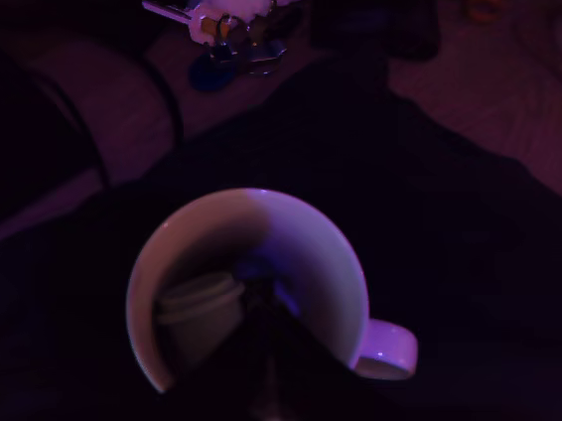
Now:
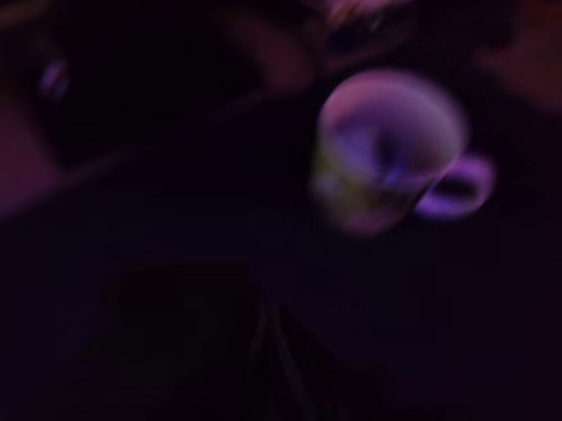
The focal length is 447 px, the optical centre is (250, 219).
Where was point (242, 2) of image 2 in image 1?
[52, 39]
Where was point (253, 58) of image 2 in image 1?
[68, 131]
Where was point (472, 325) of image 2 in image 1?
out of view
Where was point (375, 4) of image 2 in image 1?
[241, 26]
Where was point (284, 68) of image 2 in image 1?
[117, 141]
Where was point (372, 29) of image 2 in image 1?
[239, 64]
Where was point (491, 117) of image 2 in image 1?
[405, 190]
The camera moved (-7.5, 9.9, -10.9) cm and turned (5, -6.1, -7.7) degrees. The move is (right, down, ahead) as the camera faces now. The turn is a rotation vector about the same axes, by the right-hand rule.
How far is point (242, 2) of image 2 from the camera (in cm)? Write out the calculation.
Same point in image 1: (52, 39)
Lens distortion: small
Without the rotation = (52, 39) rotated by (-5, 6.1, 7.7) degrees = (133, 69)
Shift in x = 133 - 242 = -109 px
Pixels from centre = 133 - 250 = -117 px
Depth = (focal length · move right - pixels from centre · move ahead) / shift = (447 · (-7.5) - (-117) · (-10.9)) / (-109) = (-3352.5 - 1275.3) / (-109) = -4627.8 / (-109) = 42.5 cm
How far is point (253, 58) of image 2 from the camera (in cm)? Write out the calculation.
Same point in image 1: (68, 131)
Lens distortion: small
Without the rotation = (68, 131) rotated by (-5, 6.1, 7.7) degrees = (134, 154)
Shift in x = 134 - 253 = -119 px
Pixels from centre = 134 - 250 = -116 px
Depth = (focal length · move right - pixels from centre · move ahead) / shift = (447 · (-7.5) - (-116) · (-10.9)) / (-119) = (-3352.5 - 1264.4) / (-119) = -4616.9 / (-119) = 38.8 cm
